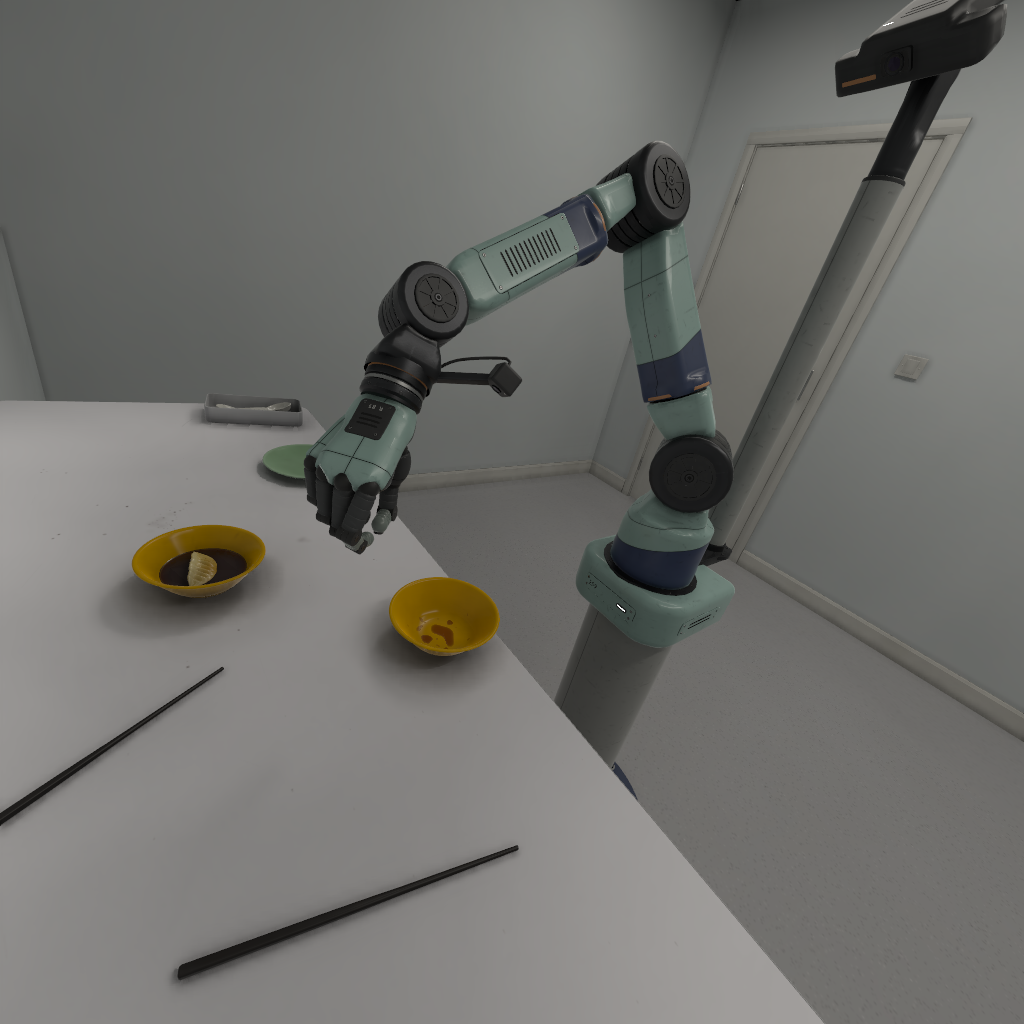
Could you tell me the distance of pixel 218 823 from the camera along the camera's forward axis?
0.368m

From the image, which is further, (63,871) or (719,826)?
(719,826)

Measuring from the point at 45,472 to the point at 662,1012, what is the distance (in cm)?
104.0

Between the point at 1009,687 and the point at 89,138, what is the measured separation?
3708 mm

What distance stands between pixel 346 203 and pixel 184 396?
0.968 meters

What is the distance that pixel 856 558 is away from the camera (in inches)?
85.77

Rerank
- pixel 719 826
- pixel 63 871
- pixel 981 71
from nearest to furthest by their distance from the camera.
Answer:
pixel 63 871 → pixel 719 826 → pixel 981 71

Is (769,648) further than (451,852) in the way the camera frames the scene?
Yes

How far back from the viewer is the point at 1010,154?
1653 mm

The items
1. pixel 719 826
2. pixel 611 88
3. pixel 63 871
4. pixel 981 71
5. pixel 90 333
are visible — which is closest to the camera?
pixel 63 871

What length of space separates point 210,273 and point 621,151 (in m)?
2.030

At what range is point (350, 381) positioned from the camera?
6.859ft

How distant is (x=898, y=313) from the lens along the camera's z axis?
1949 mm

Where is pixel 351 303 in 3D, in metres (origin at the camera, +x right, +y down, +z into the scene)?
(-0.681, -0.884, 1.933)

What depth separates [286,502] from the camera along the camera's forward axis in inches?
31.75

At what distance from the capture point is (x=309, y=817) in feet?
1.265

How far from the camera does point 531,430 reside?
2.908 metres

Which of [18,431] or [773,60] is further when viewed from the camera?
[773,60]

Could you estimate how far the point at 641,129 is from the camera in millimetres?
2326

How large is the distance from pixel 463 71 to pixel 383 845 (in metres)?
2.419

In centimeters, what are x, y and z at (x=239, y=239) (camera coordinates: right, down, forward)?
(-96.8, -96.8, 162.0)

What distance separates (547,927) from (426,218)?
2269mm

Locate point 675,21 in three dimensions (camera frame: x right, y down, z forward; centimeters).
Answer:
(77.3, -231.9, 215.5)
